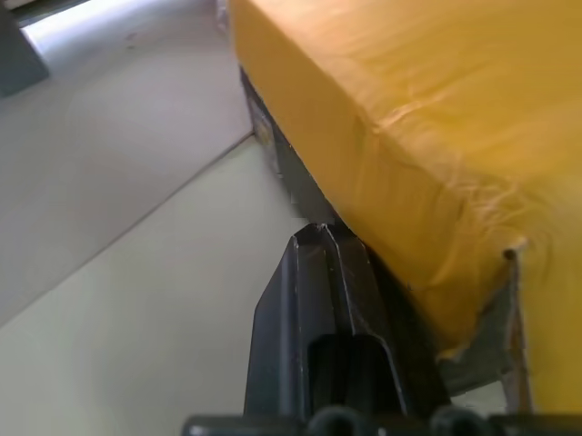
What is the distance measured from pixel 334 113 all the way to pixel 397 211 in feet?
0.079

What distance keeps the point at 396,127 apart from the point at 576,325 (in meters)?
0.047

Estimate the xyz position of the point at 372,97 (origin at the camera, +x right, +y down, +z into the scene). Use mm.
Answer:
(15, -22, 65)

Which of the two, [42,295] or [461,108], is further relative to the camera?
[42,295]

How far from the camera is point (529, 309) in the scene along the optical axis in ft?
0.197

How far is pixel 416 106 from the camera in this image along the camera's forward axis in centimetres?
6.2

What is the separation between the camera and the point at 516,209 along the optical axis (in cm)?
5.8

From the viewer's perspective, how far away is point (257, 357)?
0.061 m

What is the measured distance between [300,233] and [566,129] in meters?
0.053

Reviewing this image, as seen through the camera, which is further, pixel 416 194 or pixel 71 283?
pixel 71 283

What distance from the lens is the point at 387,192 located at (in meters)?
0.064

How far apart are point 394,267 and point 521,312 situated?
0.022m

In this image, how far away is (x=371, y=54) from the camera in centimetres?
7.4

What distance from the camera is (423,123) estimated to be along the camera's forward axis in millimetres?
60

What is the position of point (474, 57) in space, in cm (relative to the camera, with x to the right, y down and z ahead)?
(3.6, -3.2, 7.1)

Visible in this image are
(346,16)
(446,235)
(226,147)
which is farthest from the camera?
(226,147)

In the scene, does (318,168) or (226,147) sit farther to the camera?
(226,147)

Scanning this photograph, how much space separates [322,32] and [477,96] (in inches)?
1.49

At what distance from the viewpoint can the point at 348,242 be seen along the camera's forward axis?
7.2cm

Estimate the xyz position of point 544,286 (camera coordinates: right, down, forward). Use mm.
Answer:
(42, 11, 59)

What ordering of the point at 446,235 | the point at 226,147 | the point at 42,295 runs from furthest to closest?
the point at 226,147
the point at 42,295
the point at 446,235

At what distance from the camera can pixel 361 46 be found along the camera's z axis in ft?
0.249

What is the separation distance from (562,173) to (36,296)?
0.141 m
